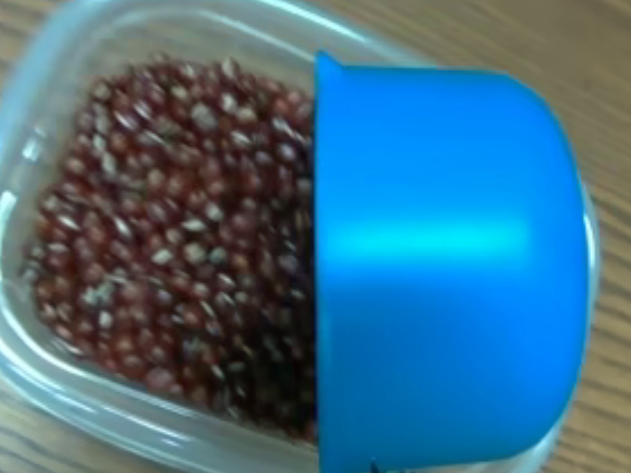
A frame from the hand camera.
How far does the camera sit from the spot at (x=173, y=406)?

0.175 m

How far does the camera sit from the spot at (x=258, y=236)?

0.202 m

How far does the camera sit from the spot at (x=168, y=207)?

0.194 m

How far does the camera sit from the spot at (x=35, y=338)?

0.170 m

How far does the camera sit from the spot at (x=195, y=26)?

0.194 m

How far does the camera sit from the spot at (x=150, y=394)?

0.187 m

